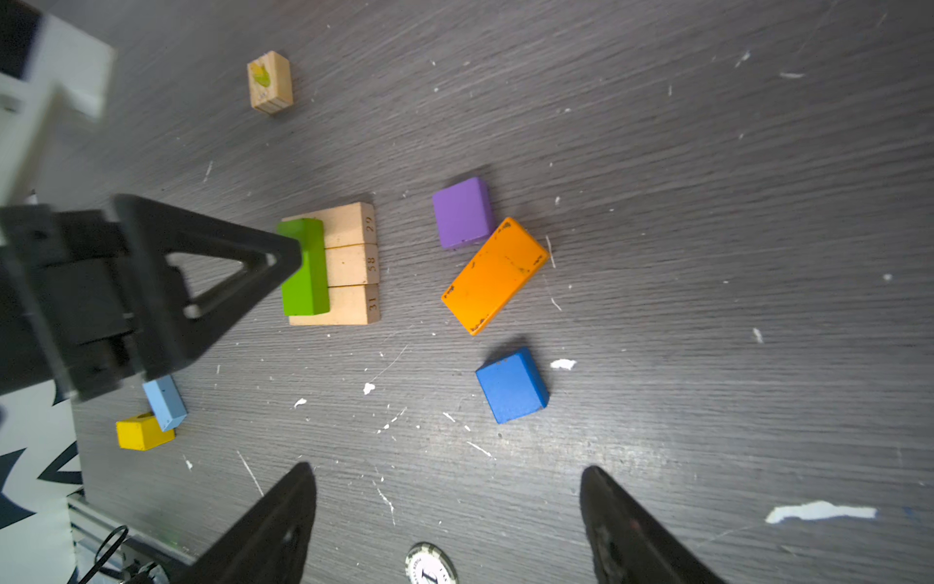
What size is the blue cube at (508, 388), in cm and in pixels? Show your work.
Physical size ≈ 3.1 cm
Endpoints: (487, 398), (539, 375)
Size in the image = sqrt((539 - 487)^2 + (398 - 375)^2) = 57 px
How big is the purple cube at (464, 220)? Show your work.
Physical size ≈ 3.1 cm
Endpoints: (456, 184), (470, 243)
Size in the image = sqrt((470 - 456)^2 + (243 - 184)^2) = 61 px
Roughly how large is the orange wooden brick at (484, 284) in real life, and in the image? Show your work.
Physical size ≈ 5.8 cm
Endpoints: (455, 316), (530, 235)
Size in the image = sqrt((530 - 455)^2 + (316 - 235)^2) = 110 px
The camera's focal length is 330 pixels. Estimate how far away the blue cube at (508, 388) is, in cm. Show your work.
Distance = focal length * physical size / size in the image = 330 * 3.1 / 57 = 17.9 cm
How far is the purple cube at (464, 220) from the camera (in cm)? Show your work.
Distance = focal length * physical size / size in the image = 330 * 3.1 / 61 = 16.8 cm
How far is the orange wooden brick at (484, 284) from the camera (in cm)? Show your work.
Distance = focal length * physical size / size in the image = 330 * 5.8 / 110 = 17.4 cm
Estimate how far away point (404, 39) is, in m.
0.203
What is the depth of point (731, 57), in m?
0.137
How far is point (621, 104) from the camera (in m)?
0.156
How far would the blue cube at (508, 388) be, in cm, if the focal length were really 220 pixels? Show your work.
Distance = focal length * physical size / size in the image = 220 * 3.1 / 57 = 12.0 cm
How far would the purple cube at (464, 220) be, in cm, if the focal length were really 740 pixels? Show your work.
Distance = focal length * physical size / size in the image = 740 * 3.1 / 61 = 37.6 cm
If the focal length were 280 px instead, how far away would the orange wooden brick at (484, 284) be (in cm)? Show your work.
Distance = focal length * physical size / size in the image = 280 * 5.8 / 110 = 14.8 cm
